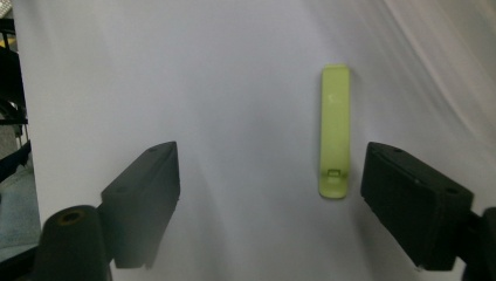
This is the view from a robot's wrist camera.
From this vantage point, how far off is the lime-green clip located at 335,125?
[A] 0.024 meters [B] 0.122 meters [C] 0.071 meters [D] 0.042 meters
[B] 0.122 meters
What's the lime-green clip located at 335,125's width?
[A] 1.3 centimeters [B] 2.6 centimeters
[A] 1.3 centimeters
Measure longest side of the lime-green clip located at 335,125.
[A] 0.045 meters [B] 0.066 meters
[B] 0.066 meters
